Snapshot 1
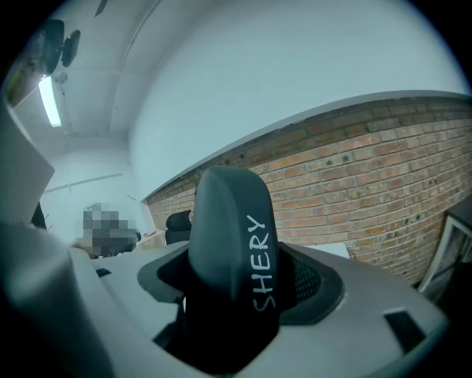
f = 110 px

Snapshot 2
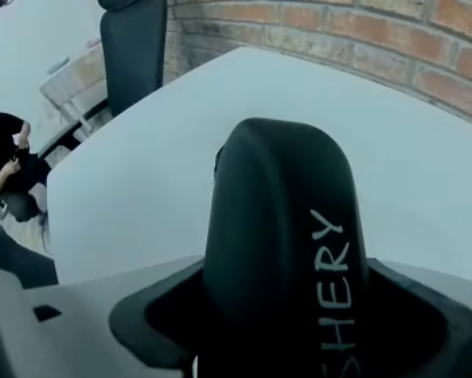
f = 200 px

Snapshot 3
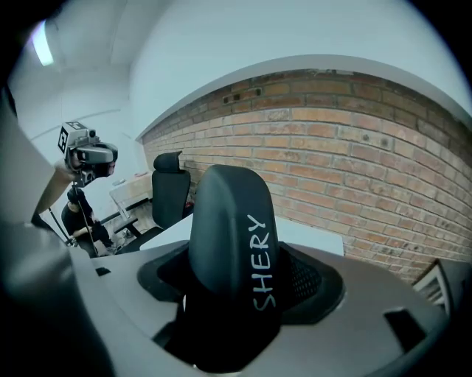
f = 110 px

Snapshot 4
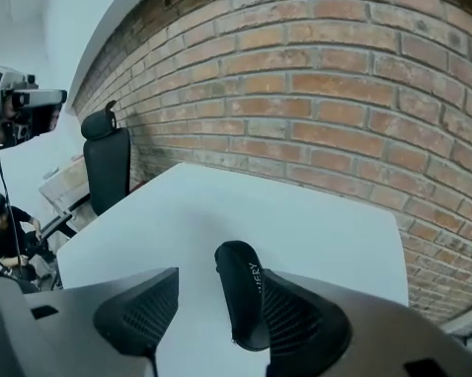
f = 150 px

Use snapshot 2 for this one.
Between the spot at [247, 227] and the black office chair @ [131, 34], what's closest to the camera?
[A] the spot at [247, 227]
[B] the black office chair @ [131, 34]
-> A
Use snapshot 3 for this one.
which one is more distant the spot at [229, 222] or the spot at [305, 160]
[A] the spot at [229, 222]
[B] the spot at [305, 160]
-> B
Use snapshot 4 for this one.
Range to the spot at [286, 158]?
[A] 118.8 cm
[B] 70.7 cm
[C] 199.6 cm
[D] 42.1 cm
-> D
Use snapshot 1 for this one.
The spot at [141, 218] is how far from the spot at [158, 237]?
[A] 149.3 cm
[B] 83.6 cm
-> B
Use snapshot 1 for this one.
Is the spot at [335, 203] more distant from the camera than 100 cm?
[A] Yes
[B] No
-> B
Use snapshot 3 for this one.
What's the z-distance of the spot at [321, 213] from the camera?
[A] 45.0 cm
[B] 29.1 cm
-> A
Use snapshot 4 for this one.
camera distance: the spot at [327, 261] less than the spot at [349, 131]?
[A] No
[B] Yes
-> B
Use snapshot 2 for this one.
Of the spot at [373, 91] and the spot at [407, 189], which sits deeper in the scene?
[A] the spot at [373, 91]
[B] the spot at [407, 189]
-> A
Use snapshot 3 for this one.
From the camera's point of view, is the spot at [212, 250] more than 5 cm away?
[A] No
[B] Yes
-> B
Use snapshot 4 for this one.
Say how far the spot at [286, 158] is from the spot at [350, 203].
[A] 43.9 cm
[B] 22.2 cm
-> B
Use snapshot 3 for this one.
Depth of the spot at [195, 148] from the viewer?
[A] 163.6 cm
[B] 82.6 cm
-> B
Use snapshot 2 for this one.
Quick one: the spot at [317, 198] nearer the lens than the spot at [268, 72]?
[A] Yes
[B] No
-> A
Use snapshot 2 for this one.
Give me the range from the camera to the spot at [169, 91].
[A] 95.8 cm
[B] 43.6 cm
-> B
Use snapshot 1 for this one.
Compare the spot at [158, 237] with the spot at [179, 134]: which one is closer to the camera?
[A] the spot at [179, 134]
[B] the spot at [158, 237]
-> A
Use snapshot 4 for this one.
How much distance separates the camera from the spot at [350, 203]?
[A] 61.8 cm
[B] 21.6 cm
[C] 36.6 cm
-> C
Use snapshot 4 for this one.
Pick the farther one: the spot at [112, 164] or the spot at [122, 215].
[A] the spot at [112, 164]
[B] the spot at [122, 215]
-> A
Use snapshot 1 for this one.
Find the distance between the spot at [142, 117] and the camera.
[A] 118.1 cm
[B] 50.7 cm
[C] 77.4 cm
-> A
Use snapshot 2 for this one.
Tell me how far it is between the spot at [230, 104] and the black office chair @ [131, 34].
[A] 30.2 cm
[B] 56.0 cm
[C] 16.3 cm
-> B
